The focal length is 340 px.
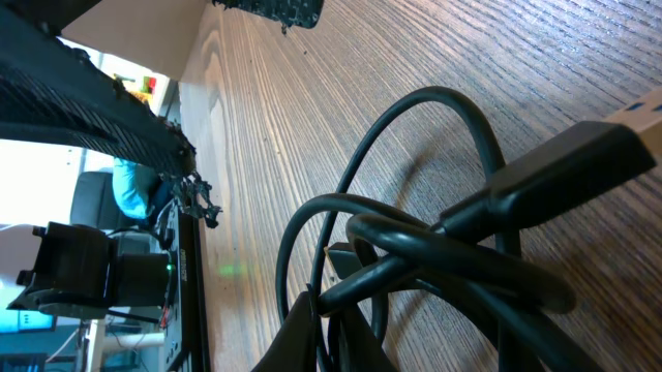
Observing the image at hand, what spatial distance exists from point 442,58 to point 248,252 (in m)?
0.228

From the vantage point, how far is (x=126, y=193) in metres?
2.147

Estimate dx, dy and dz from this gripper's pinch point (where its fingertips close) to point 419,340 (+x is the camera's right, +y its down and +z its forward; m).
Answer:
(0.040, 0.033, 0.051)

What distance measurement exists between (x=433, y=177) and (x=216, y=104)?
1.318ft

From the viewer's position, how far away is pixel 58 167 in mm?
2365

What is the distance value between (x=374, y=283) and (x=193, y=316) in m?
0.350

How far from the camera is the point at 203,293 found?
1.274 ft

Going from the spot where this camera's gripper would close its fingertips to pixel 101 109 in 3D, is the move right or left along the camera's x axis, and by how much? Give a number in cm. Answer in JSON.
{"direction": "left", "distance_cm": 4.1}

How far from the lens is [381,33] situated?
20.3cm

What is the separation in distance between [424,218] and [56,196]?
3.005 m

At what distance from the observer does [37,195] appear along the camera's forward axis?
2.336 m

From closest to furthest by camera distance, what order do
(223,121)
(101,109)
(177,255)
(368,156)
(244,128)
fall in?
(101,109)
(368,156)
(244,128)
(177,255)
(223,121)

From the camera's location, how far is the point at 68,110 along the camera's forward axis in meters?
0.062

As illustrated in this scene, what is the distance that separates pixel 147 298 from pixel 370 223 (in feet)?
1.274

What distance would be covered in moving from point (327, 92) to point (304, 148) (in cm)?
4.5

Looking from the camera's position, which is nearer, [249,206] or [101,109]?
[101,109]

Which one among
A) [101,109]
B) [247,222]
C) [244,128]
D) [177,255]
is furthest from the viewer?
[177,255]

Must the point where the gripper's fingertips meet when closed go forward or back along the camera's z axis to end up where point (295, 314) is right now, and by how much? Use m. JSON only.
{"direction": "back", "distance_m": 0.018}

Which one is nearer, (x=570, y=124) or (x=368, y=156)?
(x=570, y=124)

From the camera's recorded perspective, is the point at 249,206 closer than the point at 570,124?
No

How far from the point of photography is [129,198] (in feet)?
7.086

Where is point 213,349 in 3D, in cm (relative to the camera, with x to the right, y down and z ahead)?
(-11.6, 16.7, 33.8)

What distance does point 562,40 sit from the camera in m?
0.119

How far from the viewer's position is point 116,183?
2.166m

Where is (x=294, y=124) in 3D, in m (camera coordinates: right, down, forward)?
(-0.027, -0.050, 0.274)

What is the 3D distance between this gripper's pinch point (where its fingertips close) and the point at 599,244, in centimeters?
8.5

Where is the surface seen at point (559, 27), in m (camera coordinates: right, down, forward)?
(0.084, -0.057, 0.120)
